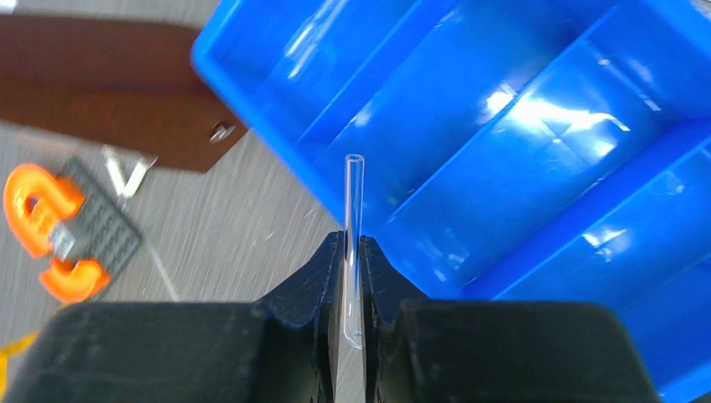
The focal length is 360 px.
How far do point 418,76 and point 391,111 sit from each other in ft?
0.107

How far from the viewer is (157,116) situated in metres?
0.248

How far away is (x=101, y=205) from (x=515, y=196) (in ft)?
1.373

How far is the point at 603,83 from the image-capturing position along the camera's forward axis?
24.2cm

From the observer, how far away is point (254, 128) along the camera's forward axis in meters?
0.236

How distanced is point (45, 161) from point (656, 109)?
593mm

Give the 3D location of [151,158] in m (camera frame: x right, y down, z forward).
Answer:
(-0.161, -0.035, 0.282)

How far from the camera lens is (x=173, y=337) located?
32 mm

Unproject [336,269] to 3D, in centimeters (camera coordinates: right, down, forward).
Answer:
(-0.6, 2.0, 10.9)

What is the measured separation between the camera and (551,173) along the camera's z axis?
0.261 meters

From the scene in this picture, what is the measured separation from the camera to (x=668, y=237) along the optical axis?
24.4 centimetres

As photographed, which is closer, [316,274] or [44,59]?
[316,274]

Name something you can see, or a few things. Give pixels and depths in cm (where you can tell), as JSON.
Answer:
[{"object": "clear glass tube", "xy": [352, 193]}, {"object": "blue bin", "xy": [520, 126], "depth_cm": 26.2}]

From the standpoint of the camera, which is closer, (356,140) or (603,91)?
(603,91)

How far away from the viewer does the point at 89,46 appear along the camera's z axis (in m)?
0.212

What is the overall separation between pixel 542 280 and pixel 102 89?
31.8cm

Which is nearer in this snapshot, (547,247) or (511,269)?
(547,247)

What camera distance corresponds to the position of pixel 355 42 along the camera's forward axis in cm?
28.8
